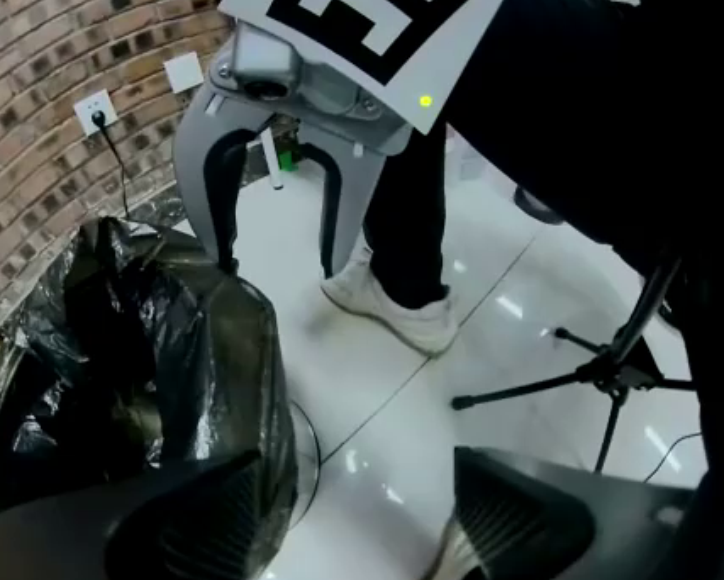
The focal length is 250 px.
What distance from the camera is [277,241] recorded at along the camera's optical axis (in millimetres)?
615

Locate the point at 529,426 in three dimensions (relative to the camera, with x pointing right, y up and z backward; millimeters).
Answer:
(268, -206, -328)

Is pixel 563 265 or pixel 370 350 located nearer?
pixel 370 350

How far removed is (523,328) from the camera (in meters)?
0.442

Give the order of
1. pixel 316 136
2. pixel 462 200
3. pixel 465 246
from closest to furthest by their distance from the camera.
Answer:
pixel 316 136 < pixel 465 246 < pixel 462 200

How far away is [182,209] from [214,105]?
765mm

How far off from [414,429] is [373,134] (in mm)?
361

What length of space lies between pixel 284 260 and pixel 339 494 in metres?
0.475

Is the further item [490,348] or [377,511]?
[490,348]

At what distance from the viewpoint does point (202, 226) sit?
13.9cm

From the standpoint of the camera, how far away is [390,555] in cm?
22.7

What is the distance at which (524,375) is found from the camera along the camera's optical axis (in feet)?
1.253

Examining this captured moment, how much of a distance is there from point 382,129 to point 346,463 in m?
0.374

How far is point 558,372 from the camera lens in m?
0.382

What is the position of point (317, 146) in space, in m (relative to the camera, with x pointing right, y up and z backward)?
(-0.022, 0.075, -0.126)

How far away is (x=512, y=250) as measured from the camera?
58.1 cm

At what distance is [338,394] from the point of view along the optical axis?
1.231 ft

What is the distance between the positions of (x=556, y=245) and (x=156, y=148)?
1091 mm

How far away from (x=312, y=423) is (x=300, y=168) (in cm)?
82.9

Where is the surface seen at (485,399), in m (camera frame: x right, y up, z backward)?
(0.179, -0.151, -0.325)

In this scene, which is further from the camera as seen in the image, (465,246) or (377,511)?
(465,246)

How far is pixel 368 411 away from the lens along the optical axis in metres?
0.357

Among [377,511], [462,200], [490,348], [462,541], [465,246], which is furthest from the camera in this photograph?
[462,200]
